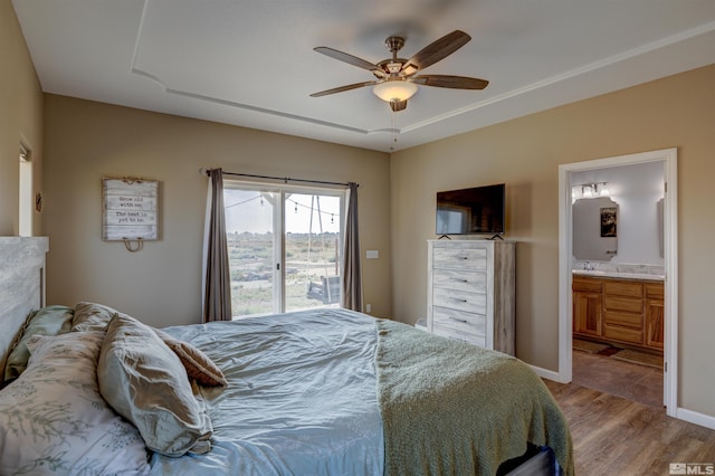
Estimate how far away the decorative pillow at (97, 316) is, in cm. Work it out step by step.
Edges: (73, 309), (117, 311)
Real size ≈ 23.3 cm
Size in the image = sqrt((117 - 73)^2 + (311 - 309)^2) = 44 px
Focal length ≈ 370 px
Depth = focal length * real size / size in the image = 370 * 23.3 / 44 = 195.9 cm
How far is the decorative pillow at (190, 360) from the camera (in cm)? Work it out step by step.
Edges: (154, 328), (214, 387)
Real size ≈ 39.2 cm
Size in the image = sqrt((214 - 154)^2 + (387 - 328)^2) = 84 px
Depth = focal length * real size / size in the image = 370 * 39.2 / 84 = 172.7 cm
